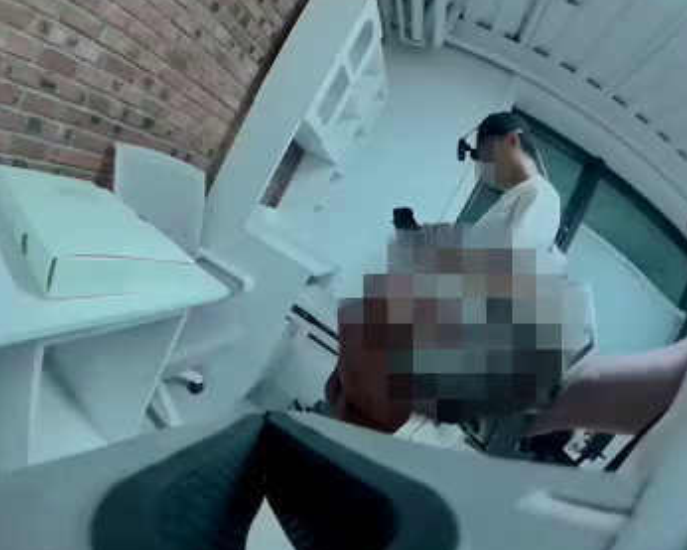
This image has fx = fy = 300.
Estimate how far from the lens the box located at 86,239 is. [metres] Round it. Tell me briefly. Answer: Somewhere near 0.3 meters.
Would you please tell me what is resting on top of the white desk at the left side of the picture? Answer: It is a pale, closed box.
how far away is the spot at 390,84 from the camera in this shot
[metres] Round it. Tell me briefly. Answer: Looks like 2.2 meters.
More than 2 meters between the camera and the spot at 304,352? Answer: no
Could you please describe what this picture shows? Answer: A tilted wide-angle view shows a room with a brick wall, white furniture and a person in a dark cap and white top, with part of the scene pixelated and dark gripper fingers at the bottom edge.
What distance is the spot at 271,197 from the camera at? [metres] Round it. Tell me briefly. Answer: Depth: 1.7 meters.
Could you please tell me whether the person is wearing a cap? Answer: Yes, a dark cap.
